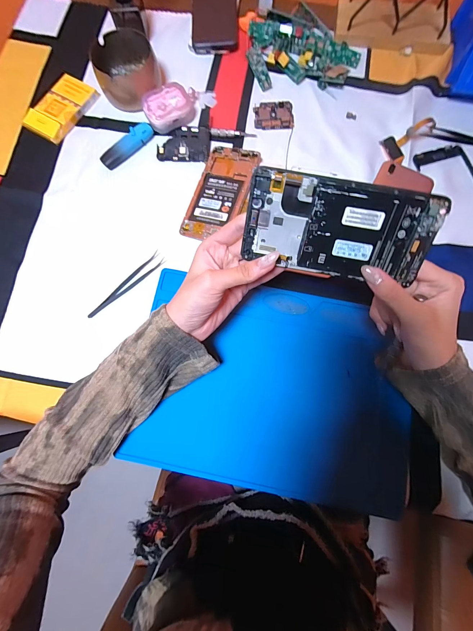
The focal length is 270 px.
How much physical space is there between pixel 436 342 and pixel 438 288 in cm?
4.6

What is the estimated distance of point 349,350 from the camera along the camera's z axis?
32.3 centimetres

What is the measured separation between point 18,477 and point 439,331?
39.6cm

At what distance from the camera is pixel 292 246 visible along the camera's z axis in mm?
232

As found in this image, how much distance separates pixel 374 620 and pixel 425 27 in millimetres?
862

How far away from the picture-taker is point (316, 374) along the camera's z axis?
0.33m

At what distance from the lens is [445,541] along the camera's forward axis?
563 mm

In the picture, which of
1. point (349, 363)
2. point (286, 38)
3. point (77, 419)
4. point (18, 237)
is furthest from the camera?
point (286, 38)

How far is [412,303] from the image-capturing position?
22.1 cm

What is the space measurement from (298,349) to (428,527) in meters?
0.59

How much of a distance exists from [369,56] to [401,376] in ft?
1.59

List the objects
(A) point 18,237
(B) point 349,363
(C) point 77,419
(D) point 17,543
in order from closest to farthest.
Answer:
(D) point 17,543 < (C) point 77,419 < (B) point 349,363 < (A) point 18,237

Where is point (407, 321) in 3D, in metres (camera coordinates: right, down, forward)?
(0.139, 0.005, 0.223)

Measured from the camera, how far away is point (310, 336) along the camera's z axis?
0.34 meters

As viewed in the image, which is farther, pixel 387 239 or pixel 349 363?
pixel 349 363

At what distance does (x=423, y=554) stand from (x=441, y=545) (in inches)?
1.77

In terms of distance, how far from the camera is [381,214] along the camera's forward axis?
0.698ft

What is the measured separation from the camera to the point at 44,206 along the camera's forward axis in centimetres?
37.4

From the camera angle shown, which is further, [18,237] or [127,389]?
[18,237]

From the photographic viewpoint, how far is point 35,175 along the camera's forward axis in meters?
0.38

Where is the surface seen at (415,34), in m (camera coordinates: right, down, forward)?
(0.268, -0.420, 0.410)

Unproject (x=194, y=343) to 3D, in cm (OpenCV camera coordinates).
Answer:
(-4.1, 2.7, 26.6)
